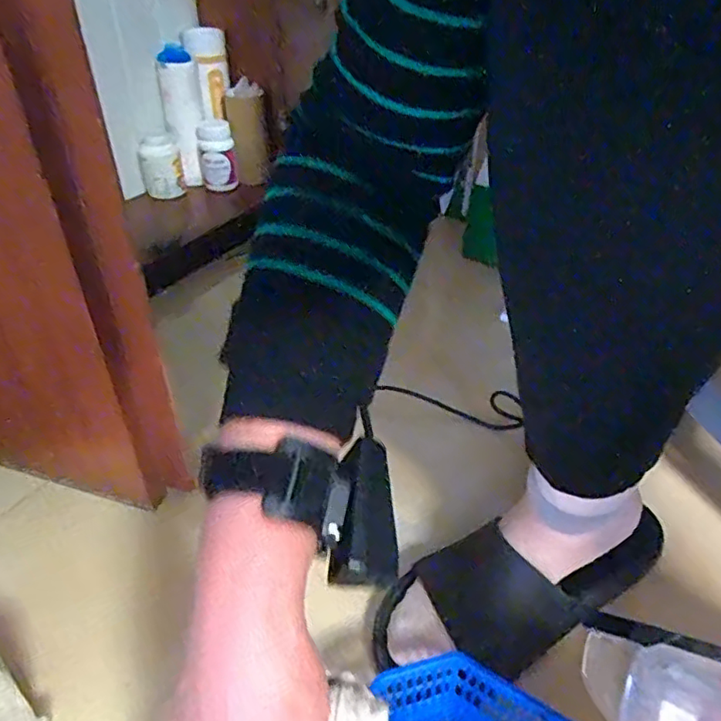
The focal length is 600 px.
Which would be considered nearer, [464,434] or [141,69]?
[464,434]

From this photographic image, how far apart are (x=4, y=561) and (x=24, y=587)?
29mm

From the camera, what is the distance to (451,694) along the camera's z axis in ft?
1.353

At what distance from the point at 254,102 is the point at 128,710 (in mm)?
982

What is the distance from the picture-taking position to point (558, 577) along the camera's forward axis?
1.492 feet

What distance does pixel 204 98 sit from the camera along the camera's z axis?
3.493ft

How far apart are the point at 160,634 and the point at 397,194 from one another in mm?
372

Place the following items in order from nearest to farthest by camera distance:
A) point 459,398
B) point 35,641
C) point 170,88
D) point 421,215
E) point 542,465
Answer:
1. point 421,215
2. point 542,465
3. point 35,641
4. point 459,398
5. point 170,88

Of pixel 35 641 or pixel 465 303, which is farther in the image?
pixel 465 303

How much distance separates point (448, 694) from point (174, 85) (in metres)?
1.018

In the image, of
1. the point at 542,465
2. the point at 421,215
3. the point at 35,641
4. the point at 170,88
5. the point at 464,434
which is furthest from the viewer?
the point at 170,88

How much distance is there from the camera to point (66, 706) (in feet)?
1.448

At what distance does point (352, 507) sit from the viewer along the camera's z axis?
29.0 centimetres

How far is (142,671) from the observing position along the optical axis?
443mm

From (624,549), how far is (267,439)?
353 mm

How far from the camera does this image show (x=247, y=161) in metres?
1.097

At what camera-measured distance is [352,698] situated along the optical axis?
0.286 metres

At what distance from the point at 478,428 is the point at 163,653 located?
391 mm

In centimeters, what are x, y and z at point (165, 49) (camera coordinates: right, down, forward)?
(-33.4, -53.6, 103.1)

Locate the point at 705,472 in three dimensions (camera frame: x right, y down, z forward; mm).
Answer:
(338, 110, 571)

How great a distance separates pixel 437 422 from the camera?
680 mm

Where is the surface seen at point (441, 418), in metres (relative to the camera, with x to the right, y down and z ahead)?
(0.094, 0.066, 0.683)

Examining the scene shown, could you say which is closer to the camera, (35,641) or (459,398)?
(35,641)
